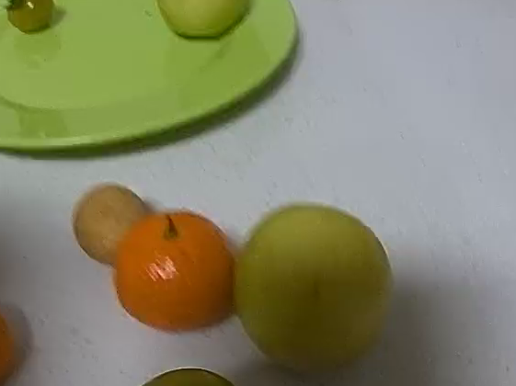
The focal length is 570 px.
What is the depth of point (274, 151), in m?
0.251
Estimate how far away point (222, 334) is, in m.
0.193
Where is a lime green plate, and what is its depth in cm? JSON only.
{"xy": [106, 77], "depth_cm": 28.6}
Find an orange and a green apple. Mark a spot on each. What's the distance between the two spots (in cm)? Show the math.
Orange: pixel (172, 264), depth ≈ 17.3 cm
Green apple: pixel (310, 267), depth ≈ 15.4 cm
Gap in the image plane ≈ 3.9 cm
Depth gap = 17.3 - 15.4 = 1.9 cm
Distance = √(gap in the image plane² + depth gap²) = √(3.9² + 1.9²) = 4.3 cm
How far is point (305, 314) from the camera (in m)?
0.153
